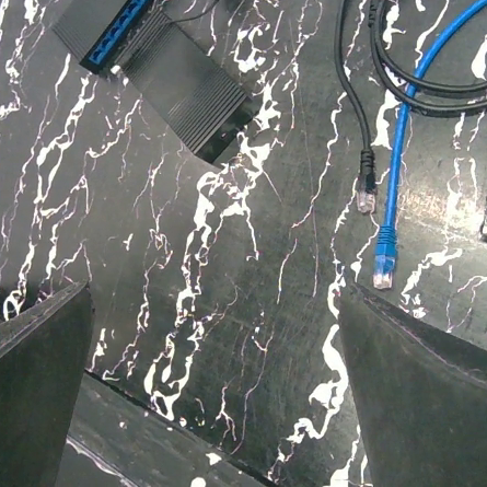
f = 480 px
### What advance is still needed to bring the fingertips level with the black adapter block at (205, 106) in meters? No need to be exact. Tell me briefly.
It's 0.25 metres.

